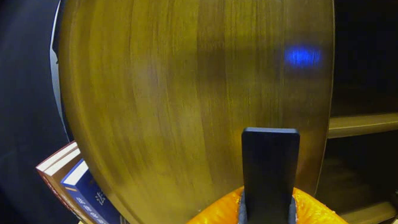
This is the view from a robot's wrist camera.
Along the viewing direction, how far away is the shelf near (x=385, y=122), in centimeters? It's about 12.7 centimeters away.
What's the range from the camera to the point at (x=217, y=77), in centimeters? Looks like 12.1 centimeters.
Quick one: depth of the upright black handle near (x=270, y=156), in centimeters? 9.4 centimeters or so.
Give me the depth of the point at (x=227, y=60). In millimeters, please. It's roughly 116 millimeters from the lens.
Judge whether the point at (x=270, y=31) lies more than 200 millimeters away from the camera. nope
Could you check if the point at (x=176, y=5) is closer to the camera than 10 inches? yep
